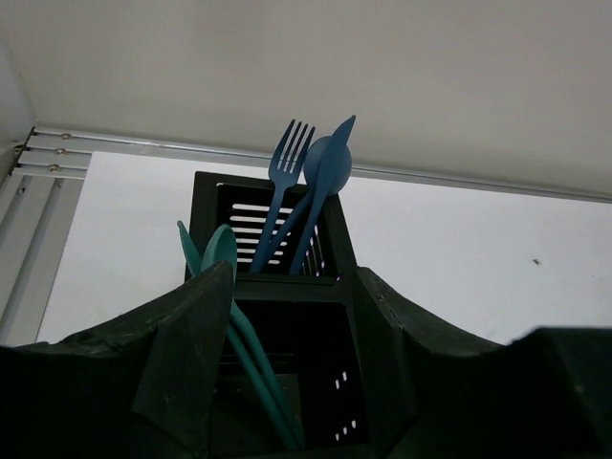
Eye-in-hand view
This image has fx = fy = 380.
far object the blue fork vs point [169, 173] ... Point [169, 173]
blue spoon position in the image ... [314, 158]
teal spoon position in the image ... [220, 251]
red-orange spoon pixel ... Red-orange spoon not found
